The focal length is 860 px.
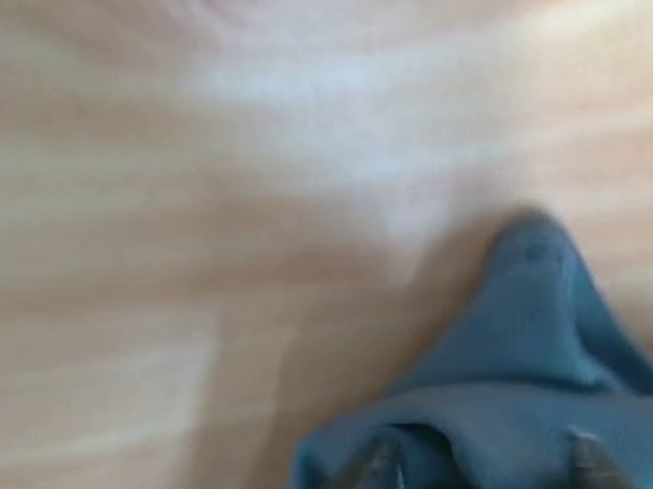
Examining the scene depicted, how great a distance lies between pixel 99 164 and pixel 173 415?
5.1 centimetres

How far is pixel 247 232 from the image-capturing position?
0.161 m

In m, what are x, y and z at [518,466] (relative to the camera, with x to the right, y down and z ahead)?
(0.033, 0.039, 0.144)

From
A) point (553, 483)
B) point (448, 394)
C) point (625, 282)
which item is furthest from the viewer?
point (625, 282)

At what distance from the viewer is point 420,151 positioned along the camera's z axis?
0.547 feet

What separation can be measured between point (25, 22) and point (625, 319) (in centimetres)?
14.2

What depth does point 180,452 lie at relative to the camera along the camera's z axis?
0.568 feet

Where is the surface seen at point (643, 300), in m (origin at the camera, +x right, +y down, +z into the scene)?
(0.078, 0.013, 0.202)

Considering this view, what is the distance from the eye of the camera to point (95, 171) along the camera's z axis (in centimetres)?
14.9

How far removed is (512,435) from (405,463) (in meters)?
0.021

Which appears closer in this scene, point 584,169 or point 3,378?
point 3,378

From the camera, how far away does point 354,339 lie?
17.8cm

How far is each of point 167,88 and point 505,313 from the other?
76mm

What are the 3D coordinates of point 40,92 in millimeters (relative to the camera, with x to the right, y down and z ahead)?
(-42, -22, 142)

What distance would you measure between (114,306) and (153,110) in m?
0.035

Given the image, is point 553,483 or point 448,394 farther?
point 448,394

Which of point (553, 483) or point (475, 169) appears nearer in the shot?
point (553, 483)

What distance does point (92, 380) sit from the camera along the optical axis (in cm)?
16.2

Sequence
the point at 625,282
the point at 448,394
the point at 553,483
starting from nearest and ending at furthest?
1. the point at 553,483
2. the point at 448,394
3. the point at 625,282

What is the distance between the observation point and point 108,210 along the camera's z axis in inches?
5.98

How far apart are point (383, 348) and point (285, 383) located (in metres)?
0.022

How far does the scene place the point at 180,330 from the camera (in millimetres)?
164

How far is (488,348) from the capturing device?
17.1cm
